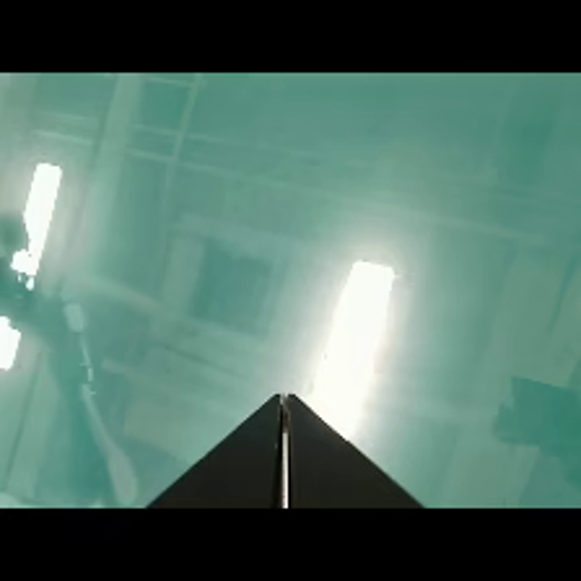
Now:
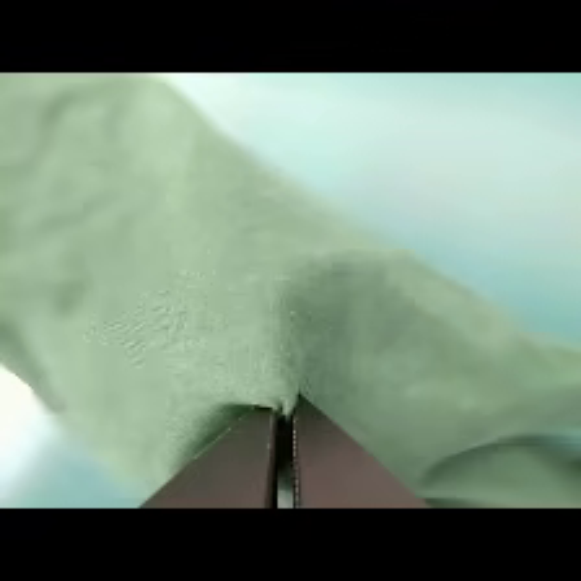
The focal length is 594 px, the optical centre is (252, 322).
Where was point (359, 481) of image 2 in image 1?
on the gripper
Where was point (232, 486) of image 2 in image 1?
on the gripper
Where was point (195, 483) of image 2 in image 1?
on the gripper
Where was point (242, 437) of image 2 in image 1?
on the gripper
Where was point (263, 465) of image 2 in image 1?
on the gripper
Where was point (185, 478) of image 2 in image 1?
on the gripper
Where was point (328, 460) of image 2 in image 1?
on the gripper
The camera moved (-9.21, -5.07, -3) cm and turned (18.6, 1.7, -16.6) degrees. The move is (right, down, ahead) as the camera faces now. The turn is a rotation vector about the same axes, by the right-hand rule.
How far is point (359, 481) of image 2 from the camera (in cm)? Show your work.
In image 1: it moves with the camera, so can't triangulate
Estimated depth ≈ 11.3 cm
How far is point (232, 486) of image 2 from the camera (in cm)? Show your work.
In image 1: it moves with the camera, so can't triangulate
Estimated depth ≈ 11.1 cm
